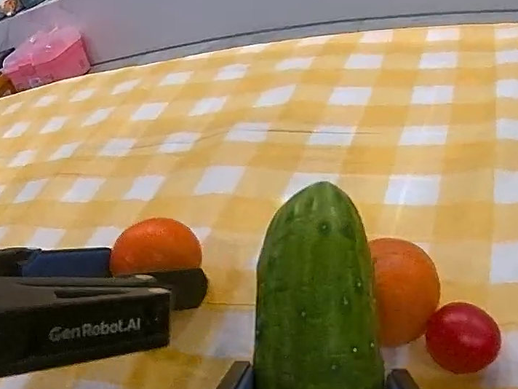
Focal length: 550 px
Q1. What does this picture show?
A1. A cucumber, two orange round fruits and a small red round item are near black grippers on a yellow and white checked cloth, with a pink object in the background.

Q2. From the cucumber located at x=316, y=341, how far is the tomato located at x=462, y=336, in centimeters?
A2. 9.7

Q3. I'm about to grab the tomato located at x=462, y=336. How wide is it, in centimeters?
A3. 2.9

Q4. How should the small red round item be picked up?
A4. Gently, without squeezing it.

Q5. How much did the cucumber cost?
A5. I can't tell the price of the cucumber from a photo.

